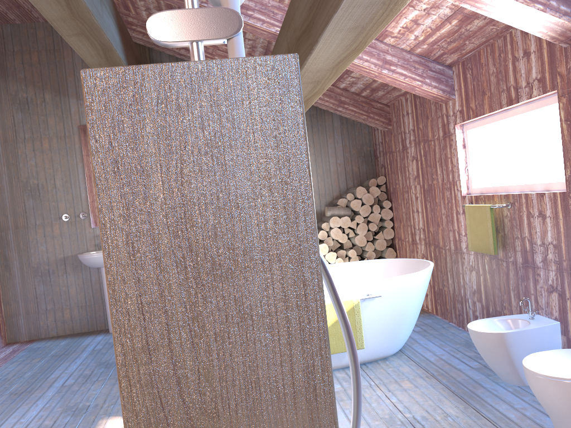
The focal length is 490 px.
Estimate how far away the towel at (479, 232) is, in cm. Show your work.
Endpoints: (478, 204), (483, 253)
Physical size ≈ 36.2 cm
Apparent size = √((483 − 478)² + (253 − 204)²) = 49 px
Depth = focal length × physical size / apparent size = 490 × 36.2 / 49 = 362.0 cm
